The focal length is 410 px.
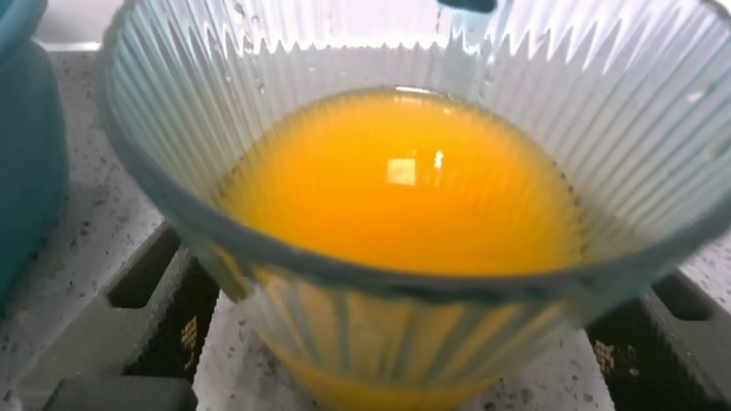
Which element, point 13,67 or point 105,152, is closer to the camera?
point 13,67

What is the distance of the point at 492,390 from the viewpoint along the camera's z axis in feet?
0.421

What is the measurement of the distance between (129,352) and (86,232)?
0.379 feet

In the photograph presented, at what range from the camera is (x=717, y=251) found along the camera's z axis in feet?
0.531

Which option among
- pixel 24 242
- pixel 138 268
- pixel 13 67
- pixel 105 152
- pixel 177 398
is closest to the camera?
pixel 177 398

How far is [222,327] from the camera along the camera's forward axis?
0.137m

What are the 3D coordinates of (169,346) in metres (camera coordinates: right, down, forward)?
(-0.037, 0.027, 0.077)

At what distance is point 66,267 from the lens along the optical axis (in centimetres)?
14.9

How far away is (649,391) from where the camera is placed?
0.076 meters

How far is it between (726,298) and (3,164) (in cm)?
23.9

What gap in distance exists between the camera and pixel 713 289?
152 millimetres

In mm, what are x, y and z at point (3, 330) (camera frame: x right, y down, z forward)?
(-121, 42, 134)

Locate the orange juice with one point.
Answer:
(402,182)

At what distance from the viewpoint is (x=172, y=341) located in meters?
0.079

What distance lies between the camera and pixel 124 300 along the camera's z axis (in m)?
0.079

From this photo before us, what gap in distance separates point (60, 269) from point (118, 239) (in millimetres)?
22

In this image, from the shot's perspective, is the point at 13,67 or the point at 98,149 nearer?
the point at 13,67
